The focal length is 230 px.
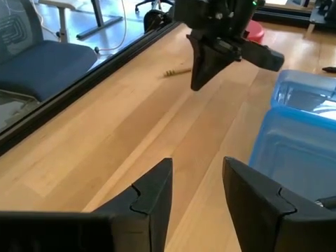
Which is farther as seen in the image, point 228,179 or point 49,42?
point 49,42

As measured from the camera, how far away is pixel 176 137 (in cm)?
30.4

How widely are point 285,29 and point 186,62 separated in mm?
301

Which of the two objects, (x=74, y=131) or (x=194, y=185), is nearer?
(x=194, y=185)

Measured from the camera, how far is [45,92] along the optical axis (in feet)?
3.728

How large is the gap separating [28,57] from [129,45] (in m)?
1.140

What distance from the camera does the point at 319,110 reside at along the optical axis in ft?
1.097

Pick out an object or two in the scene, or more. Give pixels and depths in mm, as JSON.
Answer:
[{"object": "supply box", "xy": [324, 133], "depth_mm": 290}]

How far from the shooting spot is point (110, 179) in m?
0.257

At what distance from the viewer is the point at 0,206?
235mm

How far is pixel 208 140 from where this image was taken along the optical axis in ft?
0.975

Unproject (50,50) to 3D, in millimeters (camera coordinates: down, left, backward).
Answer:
(-458, 713, -1384)

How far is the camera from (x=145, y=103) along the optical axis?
35.7cm

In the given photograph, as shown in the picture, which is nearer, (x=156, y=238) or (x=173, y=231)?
(x=156, y=238)

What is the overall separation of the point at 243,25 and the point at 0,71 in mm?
1360

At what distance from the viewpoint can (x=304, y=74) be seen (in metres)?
0.376

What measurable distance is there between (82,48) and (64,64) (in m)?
0.197

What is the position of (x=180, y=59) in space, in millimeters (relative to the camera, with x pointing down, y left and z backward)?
(-134, -25, -460)
